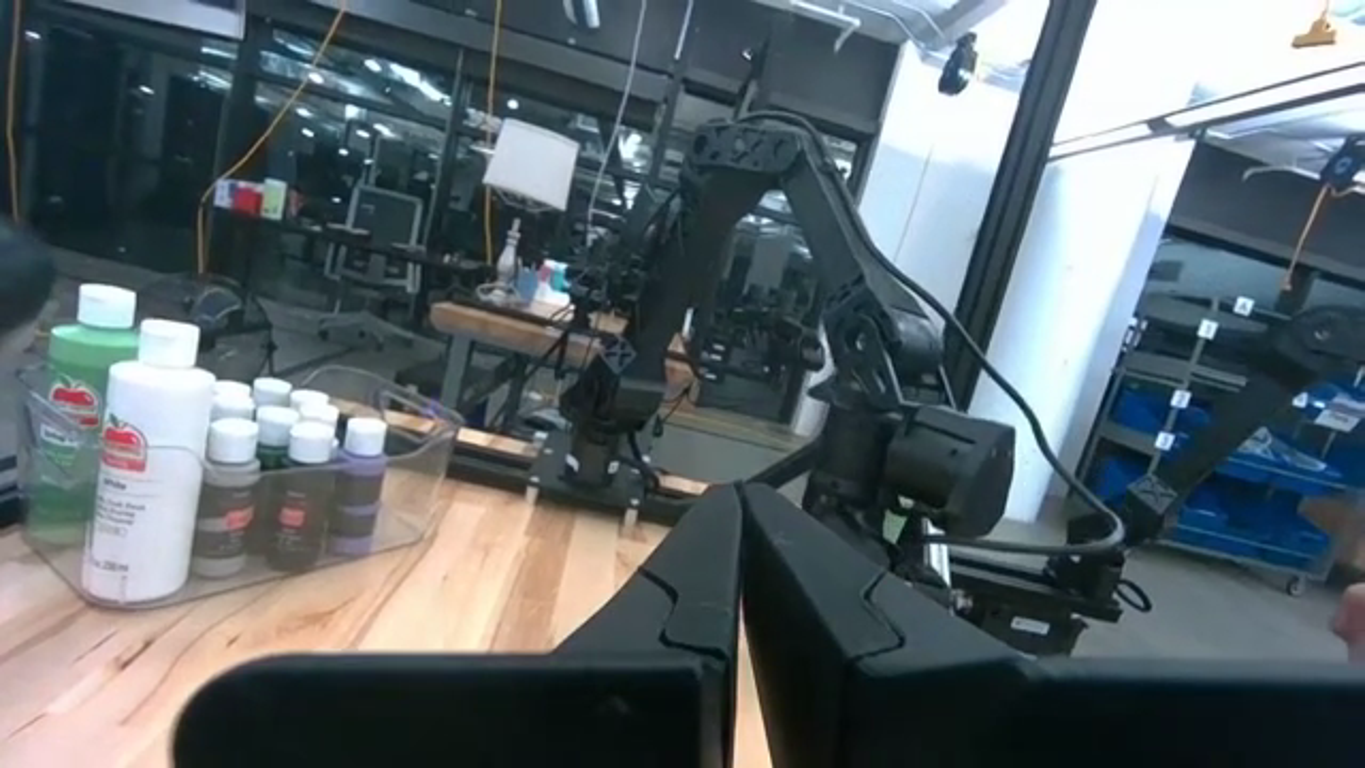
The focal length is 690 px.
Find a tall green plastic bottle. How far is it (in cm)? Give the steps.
Position in the image: (92, 342)
Edges: (60, 544), (102, 287)
Size in the image = √((102 - 60)² + (544 - 287)²) = 260 px
Real size ≈ 15.9 cm
Depth = focal length × real size / size in the image = 690 × 15.9 / 260 = 42.2 cm
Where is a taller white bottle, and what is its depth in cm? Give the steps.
Position in the image: (139, 540)
Edges: (132, 603), (169, 324)
Size in the image = √((169 - 132)² + (603 - 324)²) = 281 px
Real size ≈ 16.4 cm
Depth = focal length × real size / size in the image = 690 × 16.4 / 281 = 40.3 cm
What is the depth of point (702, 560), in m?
0.076
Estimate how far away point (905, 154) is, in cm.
402.9
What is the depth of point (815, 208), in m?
0.534
